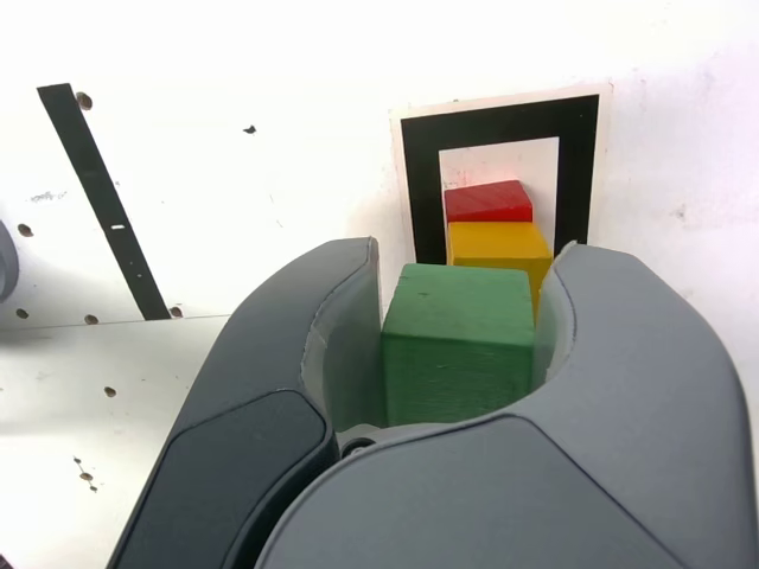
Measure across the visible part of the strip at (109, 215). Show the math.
True span ≈ 14.8 cm
Edge pixels: (52, 85), (155, 319)
Span in the image = √((155 − 52)² + (319 − 85)²) = 256 px
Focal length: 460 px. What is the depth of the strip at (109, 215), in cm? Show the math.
Distance = focal length × true span ÷ span in the image = 460 × 14.8 ÷ 256 = 26.6 cm
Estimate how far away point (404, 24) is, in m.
0.22
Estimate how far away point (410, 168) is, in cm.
24.9
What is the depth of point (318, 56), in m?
0.23
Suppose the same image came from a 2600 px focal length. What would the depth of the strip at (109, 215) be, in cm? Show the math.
Distance = focal length × true span ÷ span in the image = 2600 × 14.8 ÷ 256 = 150.3 cm
